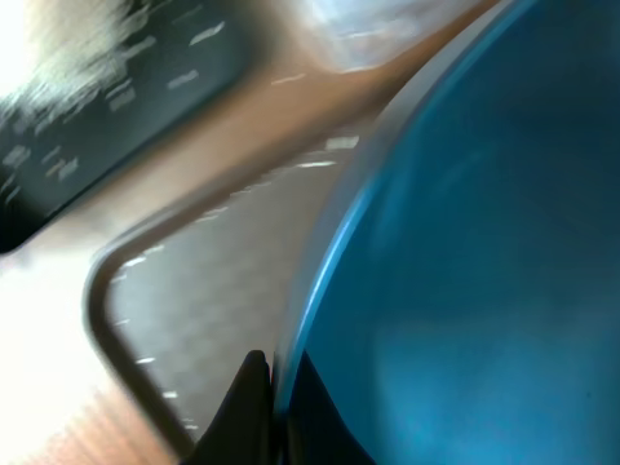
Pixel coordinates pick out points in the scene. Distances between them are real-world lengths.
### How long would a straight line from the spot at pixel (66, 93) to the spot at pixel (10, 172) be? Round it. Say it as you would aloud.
six centimetres

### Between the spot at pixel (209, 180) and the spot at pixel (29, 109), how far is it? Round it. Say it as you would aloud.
eleven centimetres

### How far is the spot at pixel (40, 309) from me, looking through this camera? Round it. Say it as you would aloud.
twenty-five centimetres

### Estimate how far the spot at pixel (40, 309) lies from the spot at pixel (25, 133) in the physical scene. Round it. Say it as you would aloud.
eleven centimetres

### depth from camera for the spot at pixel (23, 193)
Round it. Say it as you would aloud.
twenty-four centimetres

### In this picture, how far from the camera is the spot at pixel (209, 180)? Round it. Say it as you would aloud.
twenty-six centimetres

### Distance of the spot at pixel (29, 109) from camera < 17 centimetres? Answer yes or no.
no

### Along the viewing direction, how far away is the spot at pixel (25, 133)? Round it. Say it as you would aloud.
twenty-three centimetres

